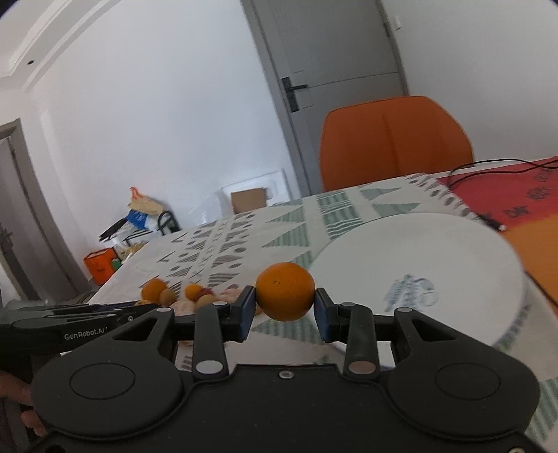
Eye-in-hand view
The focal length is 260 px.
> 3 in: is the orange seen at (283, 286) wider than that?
no
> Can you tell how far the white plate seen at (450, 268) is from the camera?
0.22 m
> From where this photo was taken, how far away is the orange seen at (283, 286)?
0.12 m
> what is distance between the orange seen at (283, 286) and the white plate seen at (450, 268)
0.20 m
